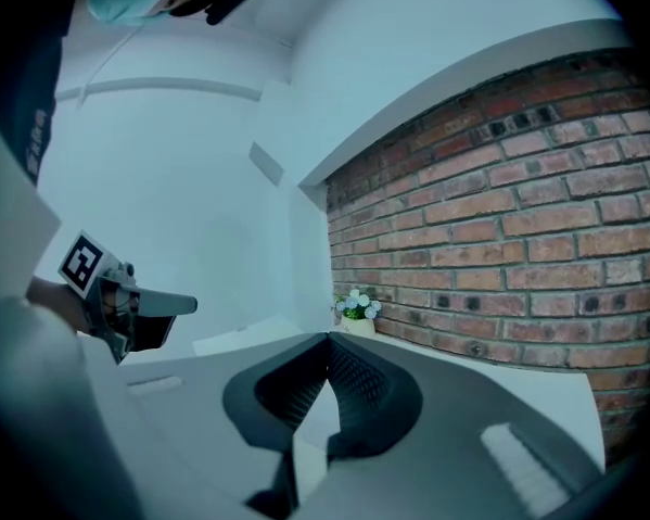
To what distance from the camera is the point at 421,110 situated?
0.303 meters

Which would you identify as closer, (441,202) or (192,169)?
(441,202)

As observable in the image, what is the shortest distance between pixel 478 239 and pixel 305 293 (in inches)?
25.88

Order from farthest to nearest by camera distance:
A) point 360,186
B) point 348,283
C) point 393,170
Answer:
1. point 348,283
2. point 360,186
3. point 393,170

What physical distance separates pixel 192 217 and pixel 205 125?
540 millimetres

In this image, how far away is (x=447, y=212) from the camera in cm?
35.1

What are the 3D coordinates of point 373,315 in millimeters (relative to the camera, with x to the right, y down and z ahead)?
(148, 170, 478)

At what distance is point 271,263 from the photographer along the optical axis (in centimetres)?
80.2

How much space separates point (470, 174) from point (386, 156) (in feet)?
0.932

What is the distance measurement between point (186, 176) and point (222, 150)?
0.771 ft

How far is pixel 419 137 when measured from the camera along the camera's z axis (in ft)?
1.232

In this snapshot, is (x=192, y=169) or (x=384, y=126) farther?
(x=192, y=169)

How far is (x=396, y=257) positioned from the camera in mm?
493

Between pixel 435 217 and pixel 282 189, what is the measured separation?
68.4 centimetres

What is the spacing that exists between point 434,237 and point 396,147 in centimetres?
32.3

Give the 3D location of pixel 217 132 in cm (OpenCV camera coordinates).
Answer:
(-58.9, -68.0, 65.6)

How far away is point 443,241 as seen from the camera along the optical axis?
368mm

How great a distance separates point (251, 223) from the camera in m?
0.760

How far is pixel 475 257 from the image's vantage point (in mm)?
301

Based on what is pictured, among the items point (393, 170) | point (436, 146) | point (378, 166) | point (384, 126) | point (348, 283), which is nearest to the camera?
point (436, 146)

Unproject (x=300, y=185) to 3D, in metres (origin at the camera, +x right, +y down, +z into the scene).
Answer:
(-0.122, -0.360, 0.740)

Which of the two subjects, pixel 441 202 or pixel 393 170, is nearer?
pixel 441 202

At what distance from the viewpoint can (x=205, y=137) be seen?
0.625 m
